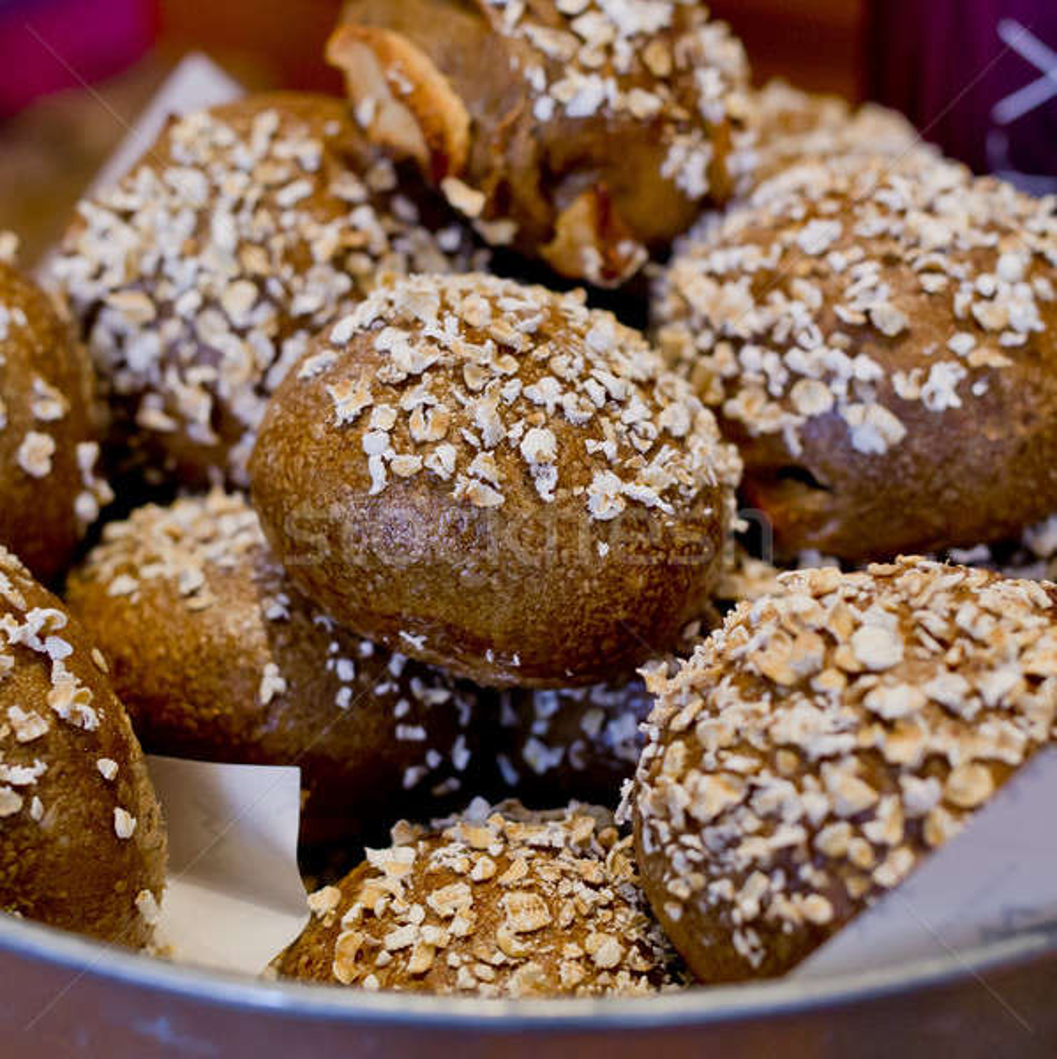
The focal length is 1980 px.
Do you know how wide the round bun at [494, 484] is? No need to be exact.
Roughly 9 centimeters.
